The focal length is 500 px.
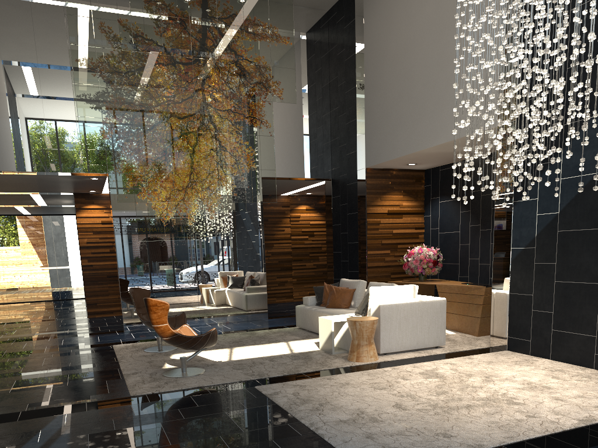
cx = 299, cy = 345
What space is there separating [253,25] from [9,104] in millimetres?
4152

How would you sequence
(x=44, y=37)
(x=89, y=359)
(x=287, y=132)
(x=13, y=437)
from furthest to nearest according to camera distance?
(x=287, y=132) → (x=44, y=37) → (x=89, y=359) → (x=13, y=437)

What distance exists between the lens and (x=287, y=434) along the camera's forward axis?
3.82m

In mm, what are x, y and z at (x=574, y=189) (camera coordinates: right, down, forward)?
(2942, -1658, 5380)

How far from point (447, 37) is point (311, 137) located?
12.0 feet

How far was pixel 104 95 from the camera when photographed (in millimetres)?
7727

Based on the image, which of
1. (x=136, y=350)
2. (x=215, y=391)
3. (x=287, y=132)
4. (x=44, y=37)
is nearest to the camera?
(x=215, y=391)

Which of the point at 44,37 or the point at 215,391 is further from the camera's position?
the point at 44,37

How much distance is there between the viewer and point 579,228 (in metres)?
5.37

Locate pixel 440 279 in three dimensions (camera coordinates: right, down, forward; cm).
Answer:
(268, -125, 954)

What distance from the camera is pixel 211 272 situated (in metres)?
9.72

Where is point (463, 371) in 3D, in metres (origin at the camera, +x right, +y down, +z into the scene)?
(1.79, 0.29, 5.47)

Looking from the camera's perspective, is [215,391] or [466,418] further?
[215,391]

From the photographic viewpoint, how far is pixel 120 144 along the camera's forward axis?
791 cm

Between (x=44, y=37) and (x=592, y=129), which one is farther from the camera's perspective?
(x=44, y=37)

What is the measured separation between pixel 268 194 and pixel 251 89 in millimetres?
1738

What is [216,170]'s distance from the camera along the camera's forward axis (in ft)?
28.1

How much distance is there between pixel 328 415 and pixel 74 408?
7.85 ft

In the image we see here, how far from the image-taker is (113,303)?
467 inches

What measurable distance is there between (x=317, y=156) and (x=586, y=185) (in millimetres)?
5993

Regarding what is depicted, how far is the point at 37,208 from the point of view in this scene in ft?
46.8

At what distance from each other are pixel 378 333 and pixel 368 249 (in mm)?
3479

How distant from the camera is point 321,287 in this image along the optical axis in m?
8.59
